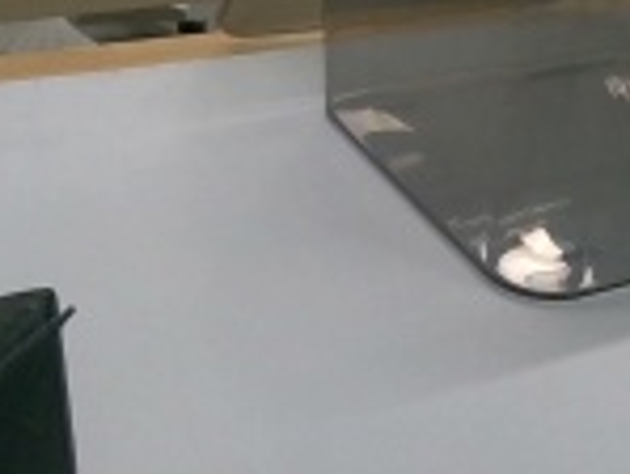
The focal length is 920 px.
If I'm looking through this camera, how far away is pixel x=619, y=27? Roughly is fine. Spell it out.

Twenty-two centimetres.

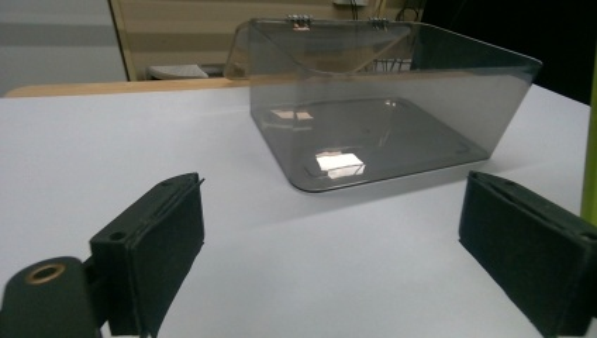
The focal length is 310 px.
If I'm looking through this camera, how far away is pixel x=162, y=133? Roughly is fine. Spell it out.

Thirty centimetres.

